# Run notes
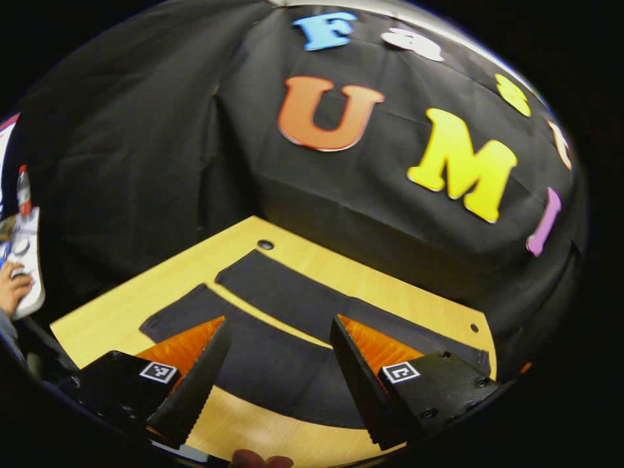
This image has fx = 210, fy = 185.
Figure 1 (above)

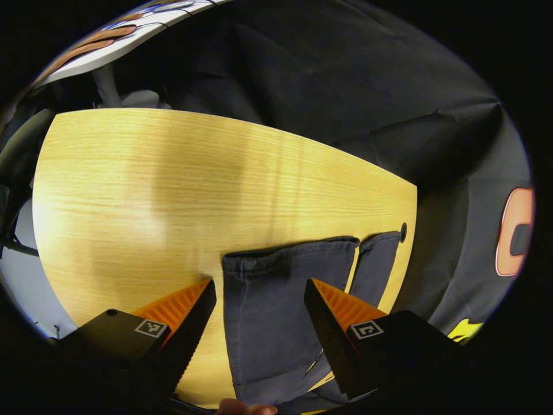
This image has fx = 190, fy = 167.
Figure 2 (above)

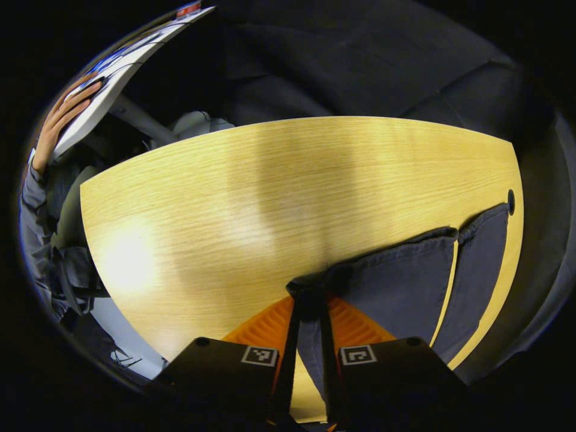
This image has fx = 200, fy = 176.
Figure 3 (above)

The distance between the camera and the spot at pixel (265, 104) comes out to 0.724 m.
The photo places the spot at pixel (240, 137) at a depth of 0.125 m.
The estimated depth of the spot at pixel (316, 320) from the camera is 0.120 m.
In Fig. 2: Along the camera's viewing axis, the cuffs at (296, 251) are 0.185 m out.
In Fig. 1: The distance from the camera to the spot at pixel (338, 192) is 0.676 m.
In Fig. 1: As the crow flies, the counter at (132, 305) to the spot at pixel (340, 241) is 0.660 m.
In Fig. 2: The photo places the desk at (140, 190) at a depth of 0.108 m.
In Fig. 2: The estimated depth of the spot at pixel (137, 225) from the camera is 0.107 m.
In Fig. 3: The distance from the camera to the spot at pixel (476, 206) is 0.164 m.
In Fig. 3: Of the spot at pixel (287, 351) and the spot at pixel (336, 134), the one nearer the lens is the spot at pixel (287, 351).
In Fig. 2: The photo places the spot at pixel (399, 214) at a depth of 0.358 m.
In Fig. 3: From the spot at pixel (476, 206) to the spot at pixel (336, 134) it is 0.223 m.
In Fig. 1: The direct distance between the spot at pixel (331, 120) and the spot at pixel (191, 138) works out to 0.504 m.
